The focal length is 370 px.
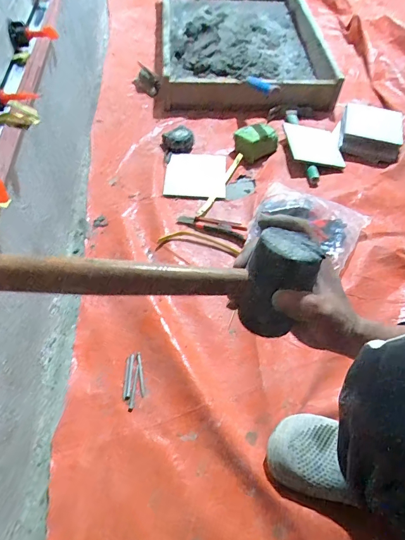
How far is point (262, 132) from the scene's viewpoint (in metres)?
1.001

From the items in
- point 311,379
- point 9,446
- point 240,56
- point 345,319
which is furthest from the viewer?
point 240,56

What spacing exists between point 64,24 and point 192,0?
0.760 meters

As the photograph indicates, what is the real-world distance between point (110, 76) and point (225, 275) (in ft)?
3.662

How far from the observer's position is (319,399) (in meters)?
0.633

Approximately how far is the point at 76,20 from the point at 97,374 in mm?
916

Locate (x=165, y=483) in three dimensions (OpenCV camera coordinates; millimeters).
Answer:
(-56, 325, 558)

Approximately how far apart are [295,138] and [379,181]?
0.927 feet

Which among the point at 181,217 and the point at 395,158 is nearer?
the point at 181,217

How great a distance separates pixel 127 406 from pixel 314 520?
0.329m

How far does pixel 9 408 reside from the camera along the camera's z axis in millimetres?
489

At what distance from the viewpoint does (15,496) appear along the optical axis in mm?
503

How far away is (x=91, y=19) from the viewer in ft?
3.708

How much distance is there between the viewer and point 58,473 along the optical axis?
21.58 inches

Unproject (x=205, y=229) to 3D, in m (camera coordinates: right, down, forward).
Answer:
(0.007, -0.093, 0.837)

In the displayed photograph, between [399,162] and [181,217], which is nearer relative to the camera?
[181,217]

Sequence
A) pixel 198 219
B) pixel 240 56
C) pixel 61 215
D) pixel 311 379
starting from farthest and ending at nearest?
1. pixel 240 56
2. pixel 198 219
3. pixel 61 215
4. pixel 311 379

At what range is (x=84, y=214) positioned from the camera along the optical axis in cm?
86.4

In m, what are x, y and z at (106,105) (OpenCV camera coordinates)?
(-0.287, -0.491, 1.096)

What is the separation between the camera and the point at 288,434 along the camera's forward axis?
1.826 ft

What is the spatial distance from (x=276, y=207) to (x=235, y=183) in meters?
0.175

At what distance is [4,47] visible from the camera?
1.577 ft
